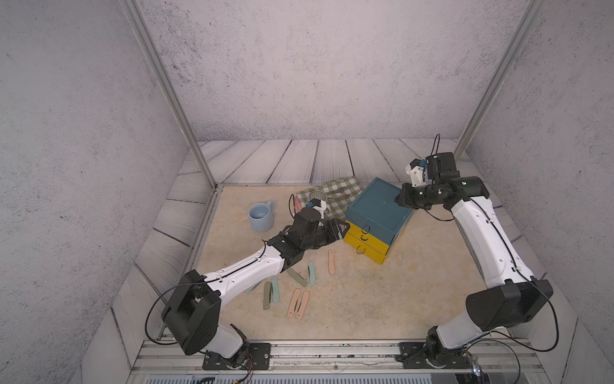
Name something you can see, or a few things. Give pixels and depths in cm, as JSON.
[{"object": "sage green folding knife", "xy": [268, 285], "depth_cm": 89.2}]
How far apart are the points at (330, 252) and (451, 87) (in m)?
0.78
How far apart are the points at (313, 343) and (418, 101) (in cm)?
96.0
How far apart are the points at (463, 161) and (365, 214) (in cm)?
61.4
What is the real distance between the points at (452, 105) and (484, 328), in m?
0.83
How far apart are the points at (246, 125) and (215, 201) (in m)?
0.41
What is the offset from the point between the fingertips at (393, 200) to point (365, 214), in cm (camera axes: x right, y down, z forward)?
-8.6, 4.9, 3.6
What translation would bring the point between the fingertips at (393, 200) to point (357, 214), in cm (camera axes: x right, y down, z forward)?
-11.3, 4.8, 4.1
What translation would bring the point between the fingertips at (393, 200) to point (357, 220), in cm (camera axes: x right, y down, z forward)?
-11.2, 6.7, 3.4
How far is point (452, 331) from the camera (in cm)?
59.8
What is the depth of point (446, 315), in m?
0.83
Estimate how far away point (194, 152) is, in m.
1.08
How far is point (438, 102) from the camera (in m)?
0.95
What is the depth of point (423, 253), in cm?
98.5
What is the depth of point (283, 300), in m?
0.86
